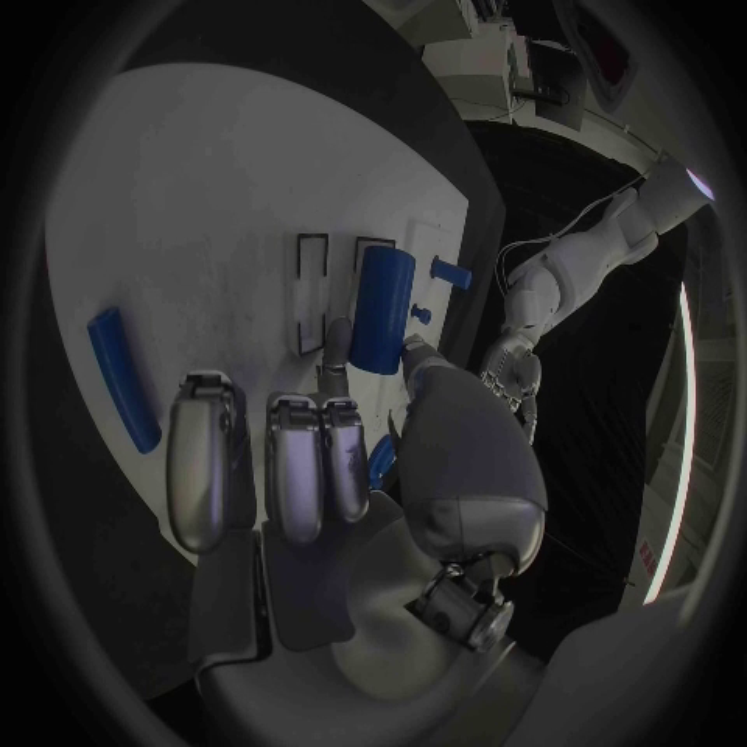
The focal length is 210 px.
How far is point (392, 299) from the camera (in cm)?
11.2
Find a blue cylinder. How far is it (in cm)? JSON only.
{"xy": [388, 273], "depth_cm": 10.8}
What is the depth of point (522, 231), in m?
0.82
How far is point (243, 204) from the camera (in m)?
0.07
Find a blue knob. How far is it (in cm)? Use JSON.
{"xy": [458, 276], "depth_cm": 19.5}
